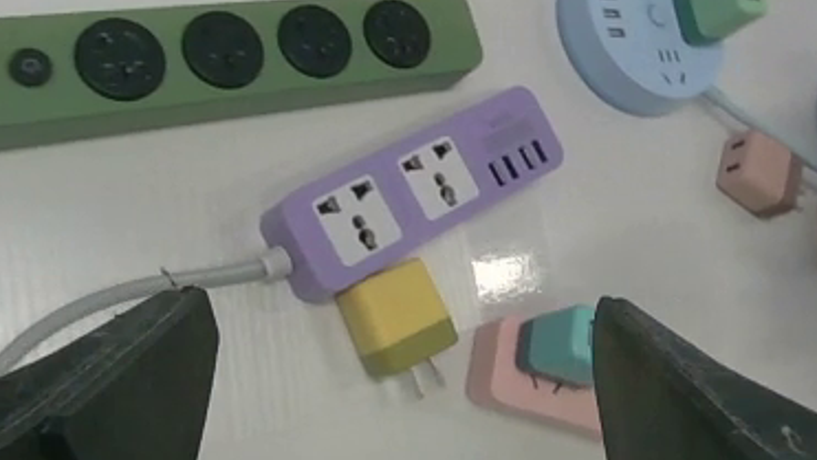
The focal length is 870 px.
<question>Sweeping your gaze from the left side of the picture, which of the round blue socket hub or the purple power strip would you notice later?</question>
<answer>the round blue socket hub</answer>
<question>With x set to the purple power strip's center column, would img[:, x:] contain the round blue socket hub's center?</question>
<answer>yes</answer>
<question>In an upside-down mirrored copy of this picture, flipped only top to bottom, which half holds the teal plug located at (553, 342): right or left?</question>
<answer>right</answer>
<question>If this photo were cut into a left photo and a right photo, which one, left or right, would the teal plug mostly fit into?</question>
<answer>right</answer>
